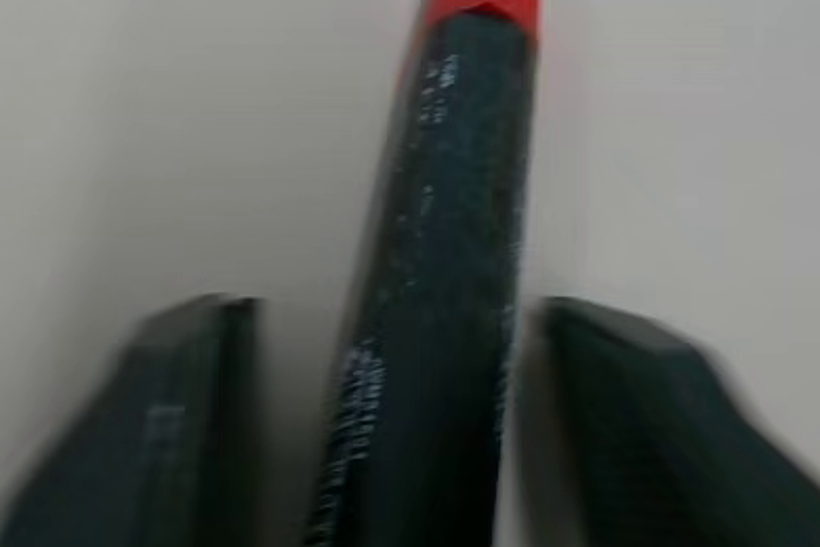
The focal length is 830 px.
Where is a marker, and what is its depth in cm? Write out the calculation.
Location: (429, 346)
Endpoints: (347, 324), (514, 339)
Span in the image = sqrt((514 - 347)**2 + (339 - 324)**2) = 168 px
Physical span ~ 1.8 cm
Depth = focal length * physical span / span in the image = 830 * 1.8 / 168 = 8.9 cm
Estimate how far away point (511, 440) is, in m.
0.093
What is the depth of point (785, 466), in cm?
6.7
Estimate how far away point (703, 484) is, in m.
0.064
